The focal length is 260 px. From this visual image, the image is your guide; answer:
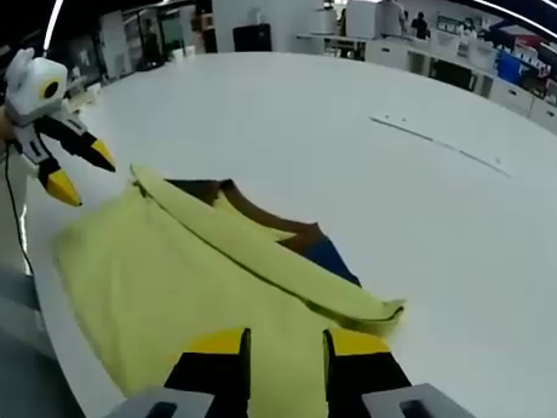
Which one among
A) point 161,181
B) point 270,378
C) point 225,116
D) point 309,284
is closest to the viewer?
point 270,378

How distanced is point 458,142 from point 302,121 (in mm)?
293

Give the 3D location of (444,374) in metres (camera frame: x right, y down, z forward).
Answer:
(0.118, 0.118, 0.126)

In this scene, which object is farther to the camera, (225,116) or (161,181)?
(225,116)

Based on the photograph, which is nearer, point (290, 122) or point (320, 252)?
point (320, 252)

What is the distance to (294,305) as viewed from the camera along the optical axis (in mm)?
180

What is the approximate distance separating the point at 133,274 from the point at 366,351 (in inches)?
8.26

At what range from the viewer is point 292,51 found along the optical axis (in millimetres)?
2542

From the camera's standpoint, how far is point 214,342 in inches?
3.52

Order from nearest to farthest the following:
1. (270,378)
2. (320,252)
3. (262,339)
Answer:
(270,378) < (262,339) < (320,252)

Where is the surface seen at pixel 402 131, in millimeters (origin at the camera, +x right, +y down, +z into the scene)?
(216, -138, 398)

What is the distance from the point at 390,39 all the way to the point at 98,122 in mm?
2630

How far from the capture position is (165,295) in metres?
0.19

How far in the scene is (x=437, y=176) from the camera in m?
0.30

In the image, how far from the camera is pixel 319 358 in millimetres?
148

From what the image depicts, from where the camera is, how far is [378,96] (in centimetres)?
54.4

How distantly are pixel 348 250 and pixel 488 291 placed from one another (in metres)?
0.15

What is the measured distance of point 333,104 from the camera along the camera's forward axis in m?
0.50

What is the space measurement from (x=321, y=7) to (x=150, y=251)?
3478 millimetres

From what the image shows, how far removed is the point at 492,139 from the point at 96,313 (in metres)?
0.70

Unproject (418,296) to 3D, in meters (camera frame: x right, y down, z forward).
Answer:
(0.114, 0.071, 0.179)

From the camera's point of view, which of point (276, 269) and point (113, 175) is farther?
point (113, 175)

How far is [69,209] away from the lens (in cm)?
30.5
